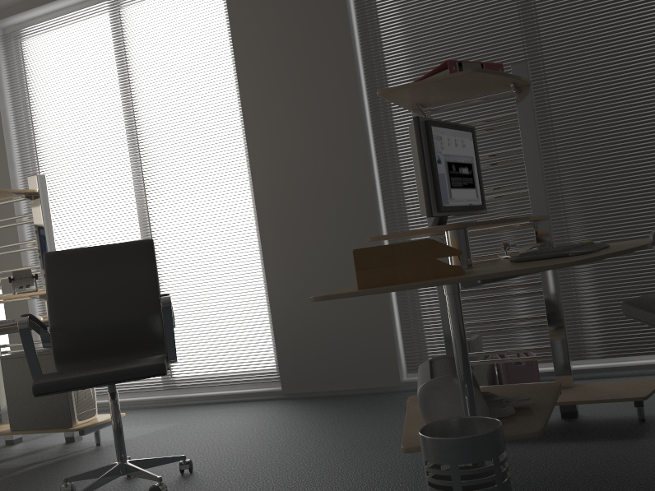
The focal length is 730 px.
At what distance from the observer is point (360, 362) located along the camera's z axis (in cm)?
443

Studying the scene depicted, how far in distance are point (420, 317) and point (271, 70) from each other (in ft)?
5.87

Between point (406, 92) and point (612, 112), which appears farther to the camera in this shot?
point (612, 112)

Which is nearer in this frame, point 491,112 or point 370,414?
point 370,414

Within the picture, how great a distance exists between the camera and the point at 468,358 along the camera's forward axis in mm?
2035

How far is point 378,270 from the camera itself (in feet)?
6.82

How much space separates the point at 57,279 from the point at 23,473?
1088 millimetres

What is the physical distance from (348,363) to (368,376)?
0.14 metres

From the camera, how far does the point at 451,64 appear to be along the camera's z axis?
2885 mm

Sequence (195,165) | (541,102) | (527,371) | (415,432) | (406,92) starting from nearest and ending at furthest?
(415,432) < (406,92) < (527,371) < (541,102) < (195,165)

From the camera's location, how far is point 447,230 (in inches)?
99.0

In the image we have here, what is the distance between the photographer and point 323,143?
4.47 metres

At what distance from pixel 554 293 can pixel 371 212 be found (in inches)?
57.9

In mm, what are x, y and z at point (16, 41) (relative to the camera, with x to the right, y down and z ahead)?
(-2351, -1544, 5599)

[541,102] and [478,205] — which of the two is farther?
[541,102]

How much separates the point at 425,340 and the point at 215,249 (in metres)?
1.61

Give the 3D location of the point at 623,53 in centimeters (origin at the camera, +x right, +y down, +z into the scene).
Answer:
(157, -102, 386)

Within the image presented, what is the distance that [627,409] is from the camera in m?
3.14

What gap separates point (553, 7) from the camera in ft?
13.1

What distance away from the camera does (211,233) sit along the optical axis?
4.88 m

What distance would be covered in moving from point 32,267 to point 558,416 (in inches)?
120

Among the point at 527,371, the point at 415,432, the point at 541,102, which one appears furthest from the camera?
the point at 541,102

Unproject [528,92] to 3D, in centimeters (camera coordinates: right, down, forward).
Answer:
(87, -66, 316)
